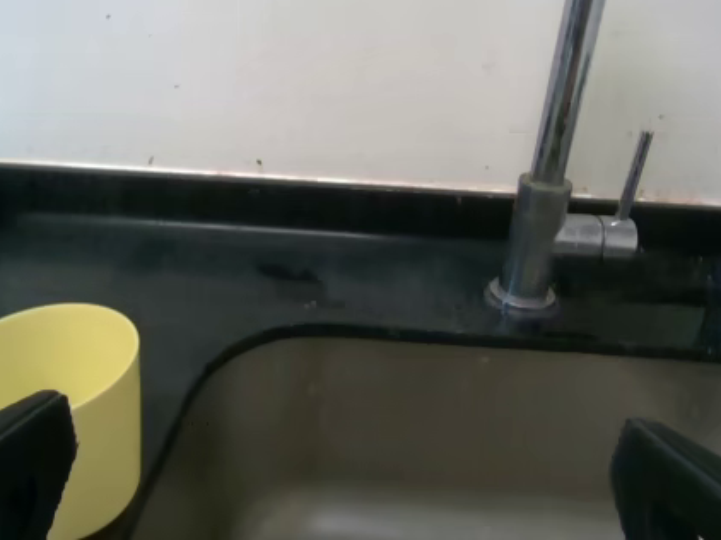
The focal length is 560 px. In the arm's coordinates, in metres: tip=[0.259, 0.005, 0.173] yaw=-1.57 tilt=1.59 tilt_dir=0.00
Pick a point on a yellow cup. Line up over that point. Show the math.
Yellow cup: pixel (62, 349)
Going straight down, the gripper lands: below the picture
Error right in the picture ≈ -0.137 m
Error up in the picture ≈ 0.140 m
Picture right, in the arm's axes = (cos(yaw), sin(yaw)) = (cos(-1.57), sin(-1.57)) = (0.001, -1.000)
Picture up, in the arm's axes = (-sin(yaw), cos(yaw)) = (1.000, 0.001)
Move = error right * picture right + error up * picture up = -0.137 * (0.001, -1.000) + 0.140 * (1.000, 0.001) = (0.140, 0.137) m
Goal = tip + move = (0.259, 0.005) + (0.140, 0.137) = (0.399, 0.142) m
Length of the move = sqrt(0.140^2 + 0.137^2) = 0.196 m
Lined up before moving (within 0.02 m)? 0.196 >= 0.02, so no
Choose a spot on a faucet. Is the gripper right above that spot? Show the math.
Faucet: pixel (547, 231)
Going straight down, the gripper lands: below the picture
Error right in the picture ≈ 0.139 m
Error up in the picture ≈ 0.286 m
Picture right, in the arm's axes = (cos(yaw), sin(yaw)) = (cos(-1.57), sin(-1.57)) = (0.001, -1.000)
Picture up, in the arm's axes = (-sin(yaw), cos(yaw)) = (1.000, 0.001)
Move = error right * picture right + error up * picture up = 0.139 * (0.001, -1.000) + 0.286 * (1.000, 0.001) = (0.286, -0.139) m
Goal = tip + move = (0.259, 0.005) + (0.286, -0.139) = (0.545, -0.134) m
Length of the move = sqrt(0.286^2 + (-0.139)^2) = 0.318 m
Lined up (within 0.02 m)? 0.318 >= 0.02, so no
